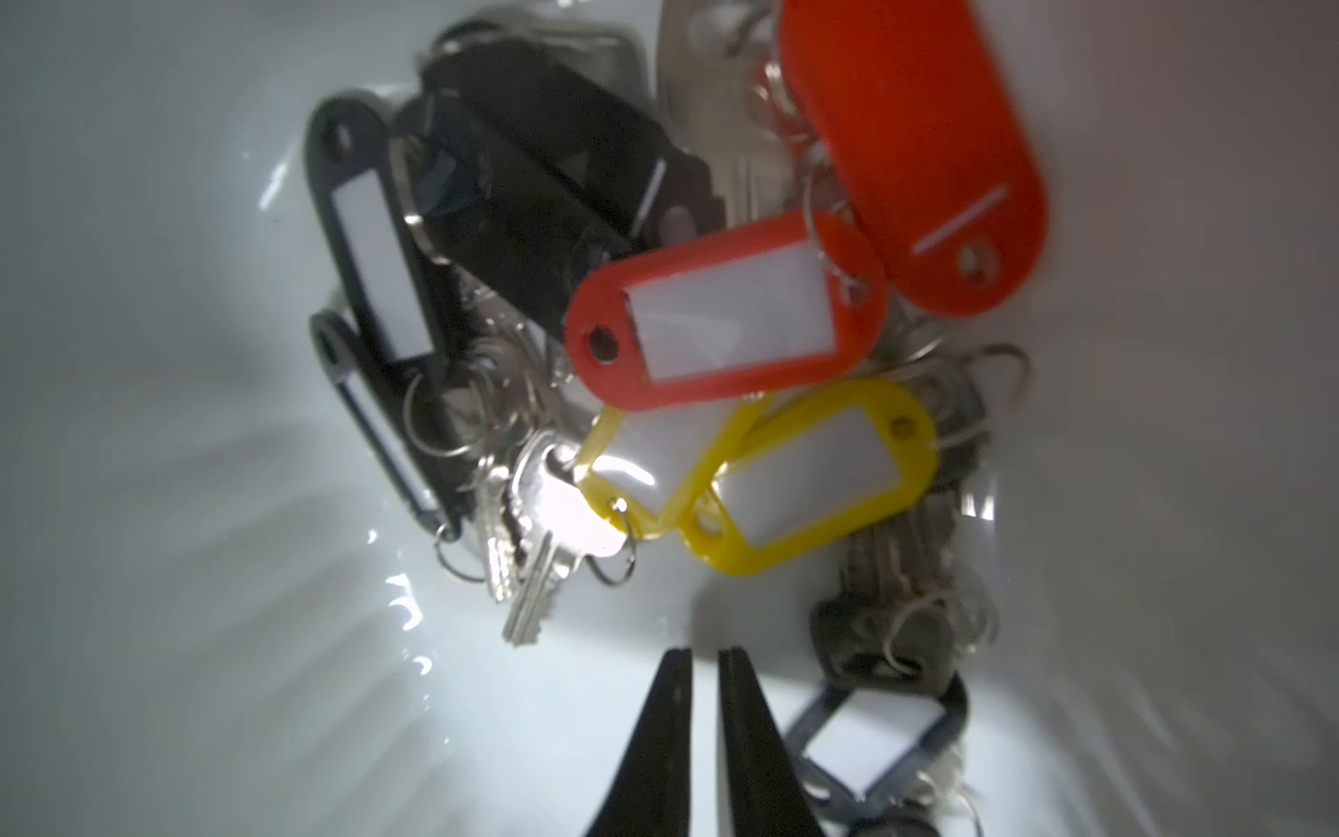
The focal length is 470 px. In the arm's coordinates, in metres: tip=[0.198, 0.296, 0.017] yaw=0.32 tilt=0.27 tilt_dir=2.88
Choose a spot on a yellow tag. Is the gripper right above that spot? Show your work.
Yellow tag: at (834, 463)
Going straight down, the gripper lands at: (694, 647)
Offset right in the image ≈ 0.025 m
Offset up in the image ≈ 0.046 m
Image right, in the arm's axes = (cos(yaw), sin(yaw)) = (cos(0.32), sin(0.32)) = (0.949, 0.315)
Image up, in the arm's axes = (-sin(yaw), cos(yaw)) = (-0.315, 0.949)
Move = offset right × image right + offset up × image up = 0.025 × (0.949, 0.315) + 0.046 × (-0.315, 0.949) = (0.009, 0.052) m
Target = tip + move = (0.198, 0.296) + (0.009, 0.052) = (0.207, 0.348) m
Distance to move = √(0.009² + 0.052²) = 0.053 m
Lined up (within 0.02 m)? 0.053 ≥ 0.02, so no
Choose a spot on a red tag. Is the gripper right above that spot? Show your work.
Red tag: at (895, 85)
Going straight down, the gripper lands at: (694, 647)
Offset right in the image ≈ 0.027 m
Offset up in the image ≈ 0.096 m
Image right, in the arm's axes = (cos(yaw), sin(yaw)) = (cos(0.32), sin(0.32)) = (0.949, 0.315)
Image up, in the arm's axes = (-sin(yaw), cos(yaw)) = (-0.315, 0.949)
Move = offset right × image right + offset up × image up = 0.027 × (0.949, 0.315) + 0.096 × (-0.315, 0.949) = (-0.005, 0.100) m
Target = tip + move = (0.198, 0.296) + (-0.005, 0.100) = (0.193, 0.396) m
Distance to move = √((-0.005)² + 0.100²) = 0.100 m
Lined up (within 0.02 m)? 0.100 ≥ 0.02, so no
